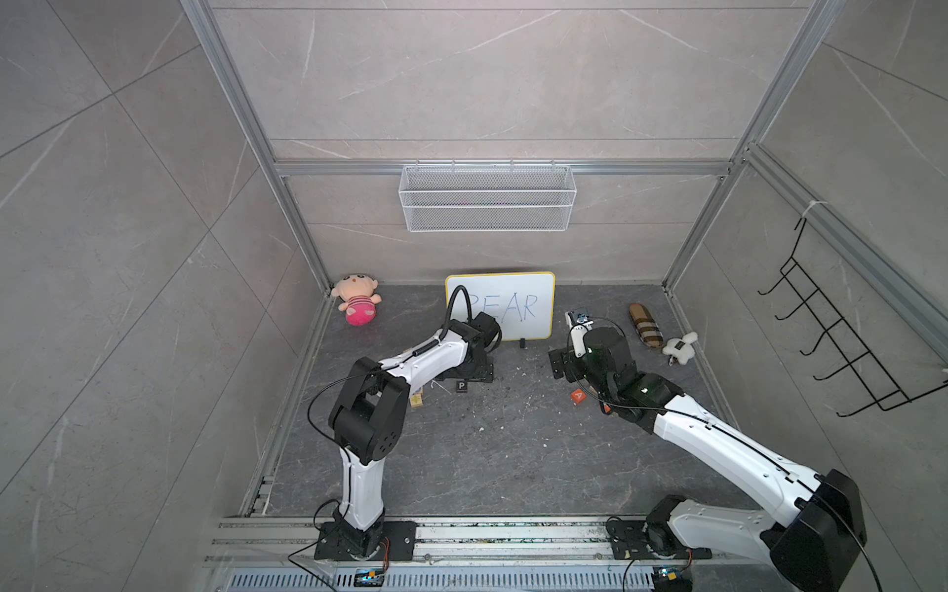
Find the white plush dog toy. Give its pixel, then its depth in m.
(681, 350), 1.027 m
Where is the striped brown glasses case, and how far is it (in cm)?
(647, 329), 107.9 cm
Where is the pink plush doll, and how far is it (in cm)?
(356, 292), 112.0 cm
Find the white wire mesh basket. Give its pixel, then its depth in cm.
(426, 205), 95.6 cm
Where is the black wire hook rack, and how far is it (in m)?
(886, 393), 0.595 m
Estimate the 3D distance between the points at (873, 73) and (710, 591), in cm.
99.5
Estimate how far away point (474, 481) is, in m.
0.834
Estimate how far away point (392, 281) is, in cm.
126.5
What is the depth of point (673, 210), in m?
1.057
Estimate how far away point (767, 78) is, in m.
0.799
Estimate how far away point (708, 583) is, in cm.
71.1
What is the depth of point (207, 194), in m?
0.737
